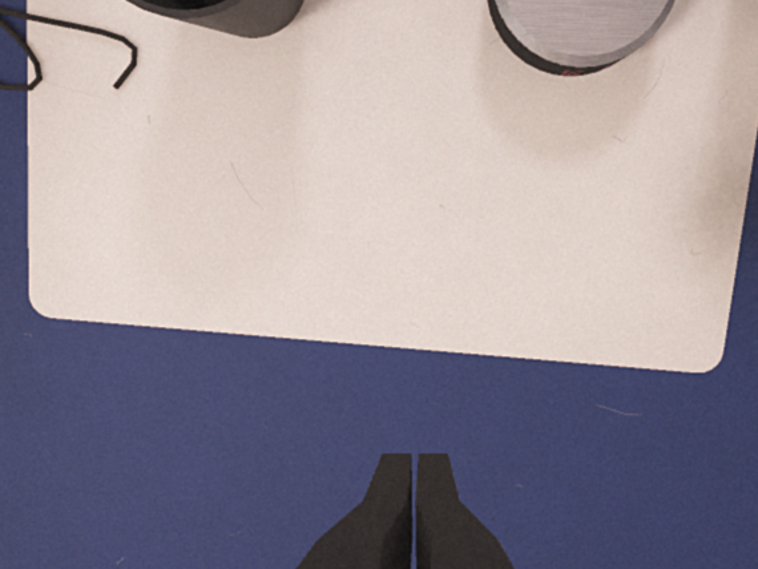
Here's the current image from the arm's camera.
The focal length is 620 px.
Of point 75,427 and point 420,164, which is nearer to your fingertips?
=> point 420,164
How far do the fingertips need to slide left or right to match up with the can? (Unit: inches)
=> 2.7 inches right
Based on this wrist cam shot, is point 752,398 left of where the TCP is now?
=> no
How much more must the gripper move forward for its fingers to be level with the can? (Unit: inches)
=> 5.5 inches
